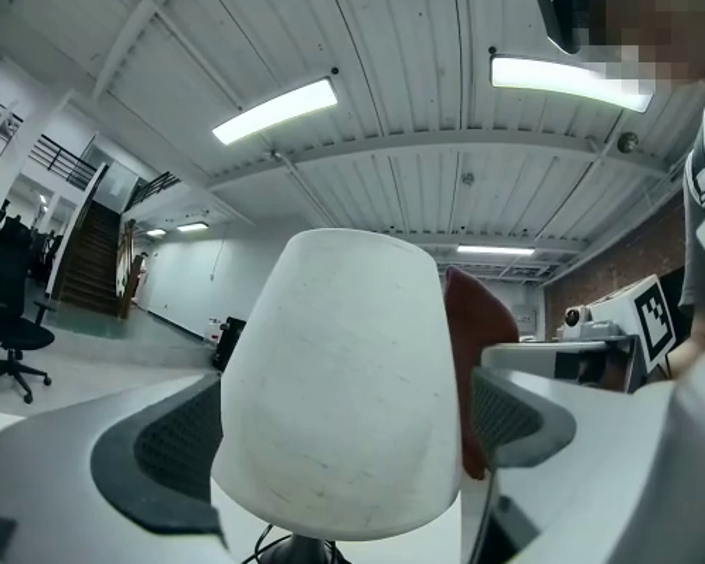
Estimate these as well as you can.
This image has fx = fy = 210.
Would the spot at pixel (474, 319) be farther from the viewpoint than the spot at pixel (514, 268)? True or false?
Answer: False
Would the spot at pixel (490, 190) be farther from the viewpoint than the spot at pixel (251, 262)? True or false?
Answer: False
Would the spot at pixel (176, 332) be farther from the viewpoint than the spot at pixel (179, 262)? True or false?
Answer: False
What is the distance between the camera and the spot at pixel (423, 231)? [metres] Reply in plain English.
Answer: Estimated at 3.51 m.
